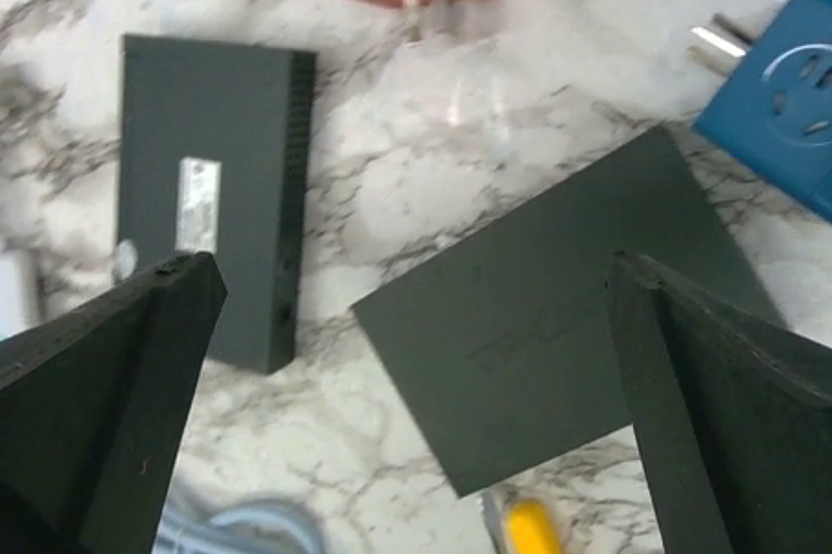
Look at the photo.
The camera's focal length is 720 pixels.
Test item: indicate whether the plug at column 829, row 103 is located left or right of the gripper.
right
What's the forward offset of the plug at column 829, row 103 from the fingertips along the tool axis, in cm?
about 8.1 cm
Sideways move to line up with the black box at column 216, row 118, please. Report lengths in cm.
9.7 cm left
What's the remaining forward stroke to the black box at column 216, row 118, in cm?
about 16.4 cm
